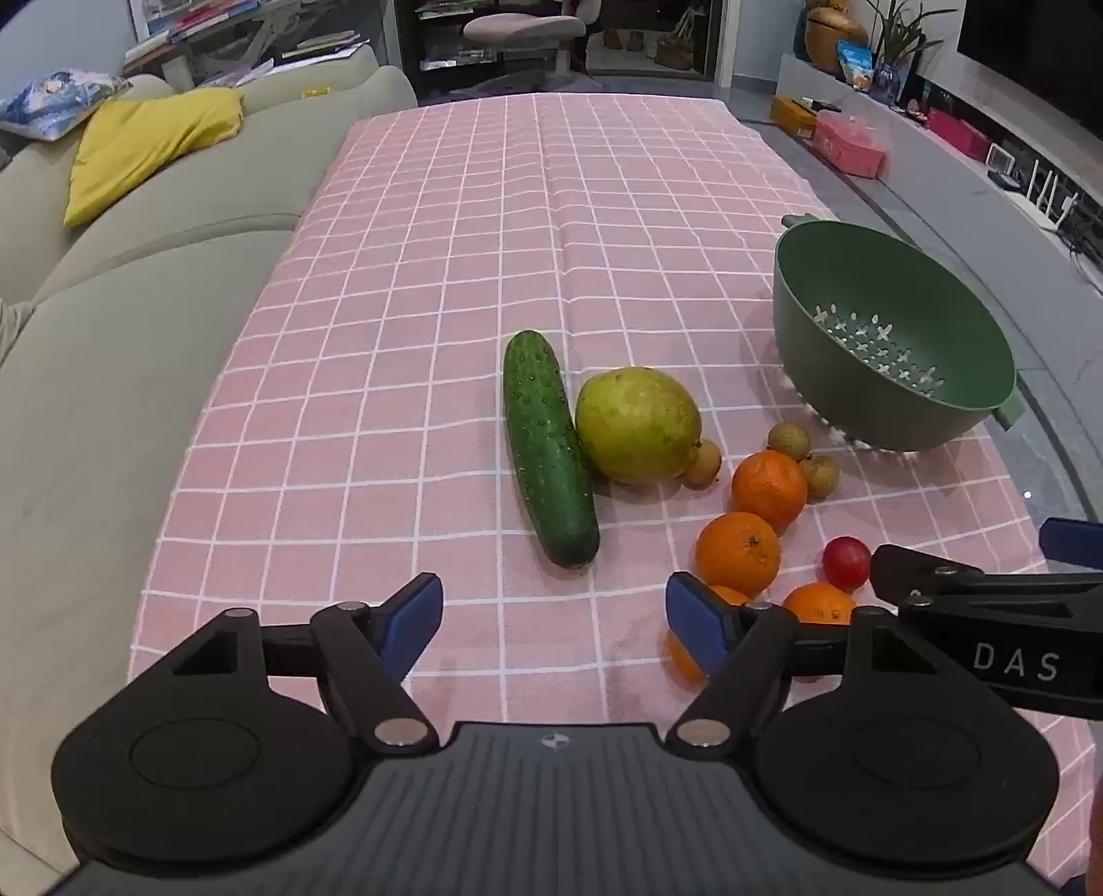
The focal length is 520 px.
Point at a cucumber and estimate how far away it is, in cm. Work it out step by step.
Location: (549, 462)
Opposite edges: (512, 459), (579, 442)
Span in the image = √((579 − 512)² + (459 − 442)²) = 69 px
Actual span ≈ 3.6 cm
Depth = focal length × actual span ÷ span in the image = 520 × 3.6 ÷ 69 = 27.1 cm
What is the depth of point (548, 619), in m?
0.25
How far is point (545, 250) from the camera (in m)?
0.43
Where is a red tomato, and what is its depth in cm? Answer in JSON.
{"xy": [844, 555], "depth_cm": 24.2}
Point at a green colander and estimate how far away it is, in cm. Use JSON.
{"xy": [886, 343], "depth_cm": 36.4}
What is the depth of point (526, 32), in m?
1.43
